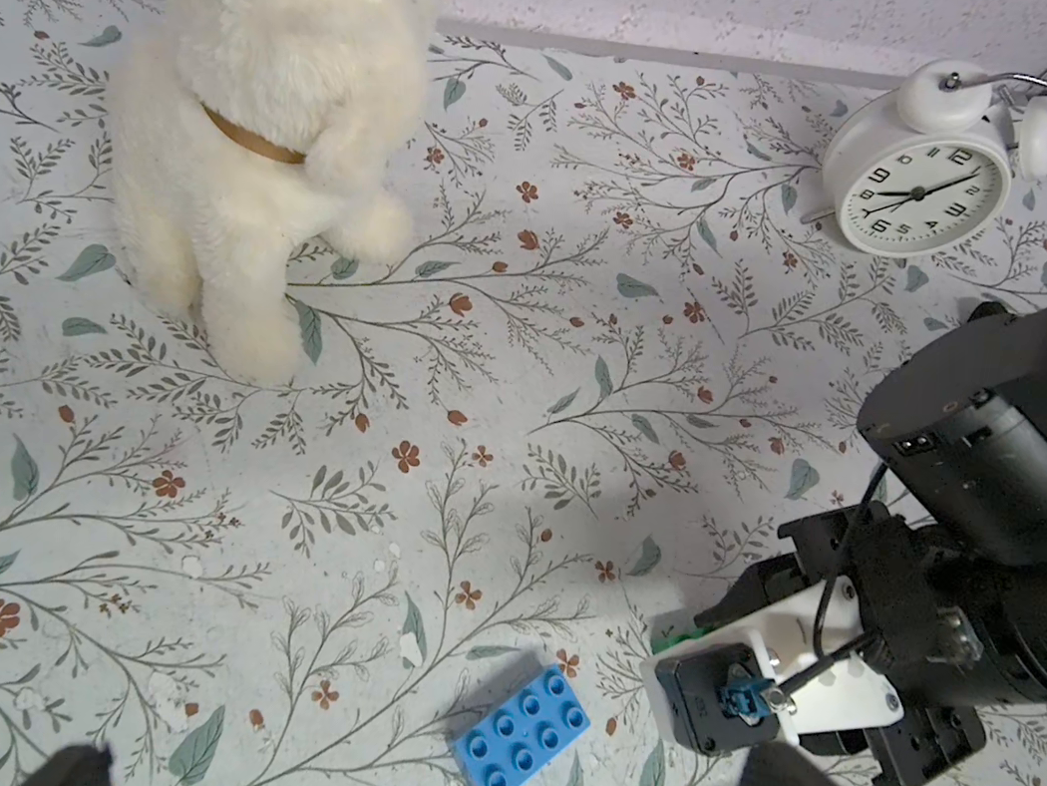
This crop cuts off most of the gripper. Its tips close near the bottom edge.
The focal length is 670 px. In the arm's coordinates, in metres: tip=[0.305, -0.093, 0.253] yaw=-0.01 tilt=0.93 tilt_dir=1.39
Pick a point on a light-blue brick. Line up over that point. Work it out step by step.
Light-blue brick: pixel (523, 737)
Going straight down, the gripper lands at: (325, 748)
Error right in the picture ≈ 0.090 m
Error up in the picture ≈ 0.004 m
Picture right, in the arm's axes = (cos(yaw), sin(yaw)) = (cos(-0.01), sin(-0.01)) = (1.000, -0.010)
Picture up, in the arm's axes = (-sin(yaw), cos(yaw)) = (0.010, 1.000)
Move = error right · picture right + error up · picture up = 0.090 · (1.000, -0.010) + 0.004 · (0.010, 1.000) = (0.090, 0.003) m
Goal = tip + move = (0.305, -0.093) + (0.090, 0.003) = (0.395, -0.090) m
Length of the move = √(0.090² + 0.003²) = 0.090 m
Lined up to begin with (within 0.02 m)? 0.090 ≥ 0.02, so no
